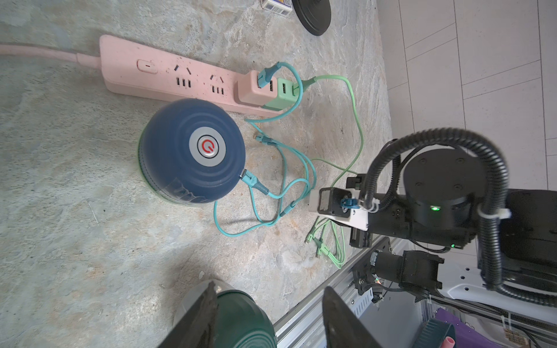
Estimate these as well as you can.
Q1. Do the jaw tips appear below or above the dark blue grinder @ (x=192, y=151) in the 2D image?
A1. below

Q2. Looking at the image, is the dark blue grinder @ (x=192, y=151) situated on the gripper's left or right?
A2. left

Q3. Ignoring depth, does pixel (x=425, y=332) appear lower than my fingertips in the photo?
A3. yes

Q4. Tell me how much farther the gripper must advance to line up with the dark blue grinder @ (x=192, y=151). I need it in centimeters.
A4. 7.6

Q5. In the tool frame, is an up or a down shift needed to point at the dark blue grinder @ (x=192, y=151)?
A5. up

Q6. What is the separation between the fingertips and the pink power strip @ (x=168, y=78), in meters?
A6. 0.228

